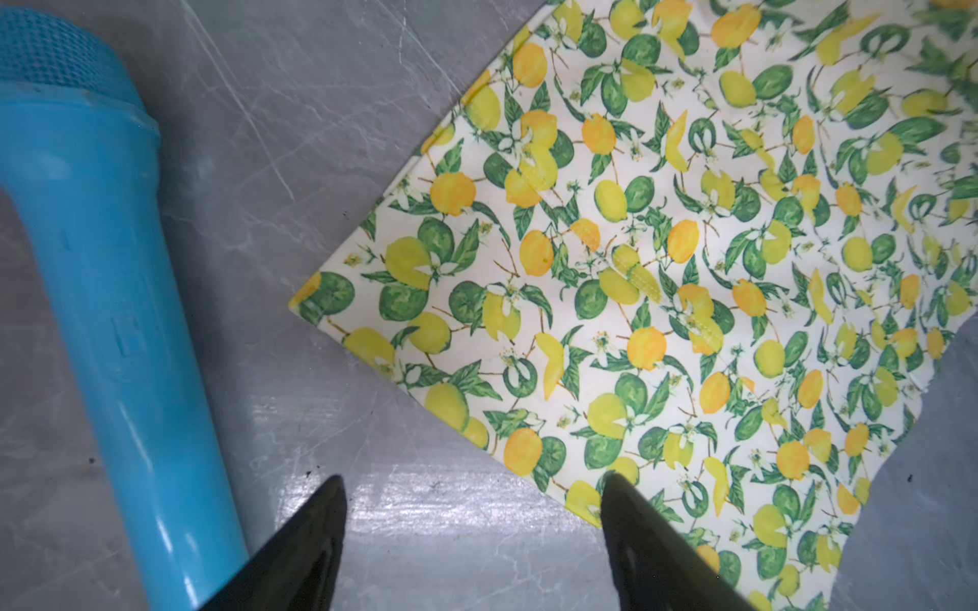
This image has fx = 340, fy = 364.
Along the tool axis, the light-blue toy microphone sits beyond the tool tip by 6.3 centimetres.
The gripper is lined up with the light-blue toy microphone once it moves 13.3 centimetres to the left and 8.3 centimetres up.
